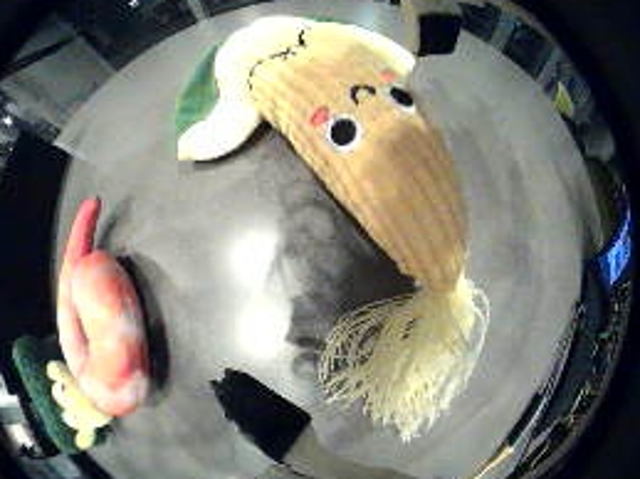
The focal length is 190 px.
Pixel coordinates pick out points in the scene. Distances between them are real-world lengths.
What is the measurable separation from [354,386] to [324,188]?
108mm

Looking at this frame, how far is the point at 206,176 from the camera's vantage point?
0.105 metres

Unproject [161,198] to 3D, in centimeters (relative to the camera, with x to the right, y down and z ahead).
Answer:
(-10.9, -3.2, 10.1)

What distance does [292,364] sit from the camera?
8.5 cm

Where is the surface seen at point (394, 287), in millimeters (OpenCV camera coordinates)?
(39, 25, 94)

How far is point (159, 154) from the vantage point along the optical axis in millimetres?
109

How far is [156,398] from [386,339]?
0.164 m

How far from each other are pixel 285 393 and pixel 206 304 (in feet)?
0.222

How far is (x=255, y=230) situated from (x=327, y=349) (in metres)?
0.074

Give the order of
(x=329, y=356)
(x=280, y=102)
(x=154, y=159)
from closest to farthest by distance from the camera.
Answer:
1. (x=280, y=102)
2. (x=329, y=356)
3. (x=154, y=159)

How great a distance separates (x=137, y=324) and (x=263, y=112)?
138 millimetres

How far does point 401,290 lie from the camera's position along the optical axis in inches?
3.71

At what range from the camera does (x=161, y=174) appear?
10.5cm

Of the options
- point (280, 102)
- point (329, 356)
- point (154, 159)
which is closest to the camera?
point (280, 102)

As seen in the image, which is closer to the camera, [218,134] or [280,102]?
[280,102]

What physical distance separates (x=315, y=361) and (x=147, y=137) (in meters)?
0.227

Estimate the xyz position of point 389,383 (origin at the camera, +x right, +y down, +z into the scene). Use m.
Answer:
(0.041, 0.078, 0.083)

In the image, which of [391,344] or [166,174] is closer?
[391,344]

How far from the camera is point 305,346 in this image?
3.42 inches

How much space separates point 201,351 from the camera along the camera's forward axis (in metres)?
0.083

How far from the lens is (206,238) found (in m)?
0.096

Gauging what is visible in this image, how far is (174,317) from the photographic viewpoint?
0.282 feet
